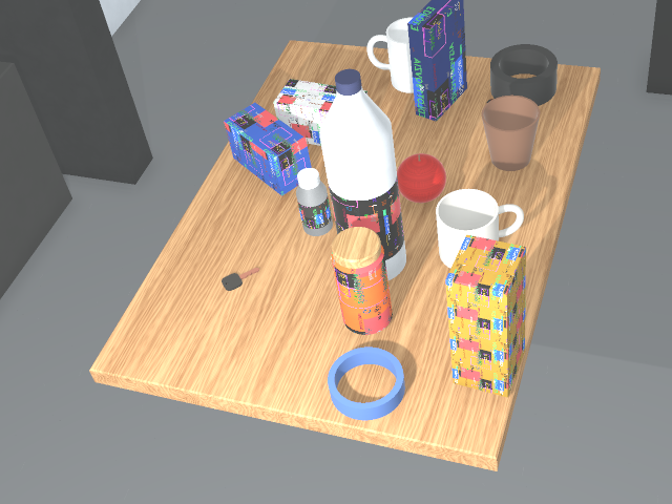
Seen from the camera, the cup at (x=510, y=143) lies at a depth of 1.4 metres.
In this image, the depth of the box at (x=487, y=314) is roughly 1.1 metres.
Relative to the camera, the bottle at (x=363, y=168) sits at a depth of 1.2 metres.
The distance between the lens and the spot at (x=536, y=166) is 1.5 metres.
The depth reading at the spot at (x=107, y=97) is 2.7 metres.
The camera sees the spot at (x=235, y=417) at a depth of 2.3 metres.
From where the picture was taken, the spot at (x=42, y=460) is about 2.3 metres away.
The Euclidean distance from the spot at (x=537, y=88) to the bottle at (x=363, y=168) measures 0.5 metres.
